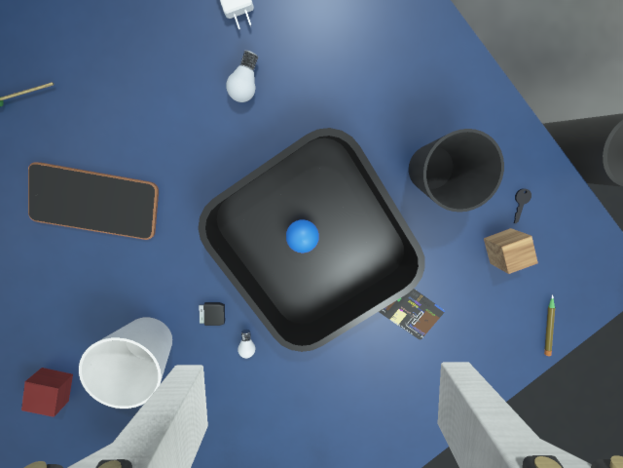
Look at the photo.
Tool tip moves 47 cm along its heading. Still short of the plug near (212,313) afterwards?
nope
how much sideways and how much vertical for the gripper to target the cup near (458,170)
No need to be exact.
I'd say 17 cm right and 7 cm up.
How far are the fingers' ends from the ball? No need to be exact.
About 29 cm straight-line.
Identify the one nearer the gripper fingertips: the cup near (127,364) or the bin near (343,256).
It would be the bin.
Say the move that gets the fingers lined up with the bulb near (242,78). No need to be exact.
Slide 8 cm left and 17 cm up.
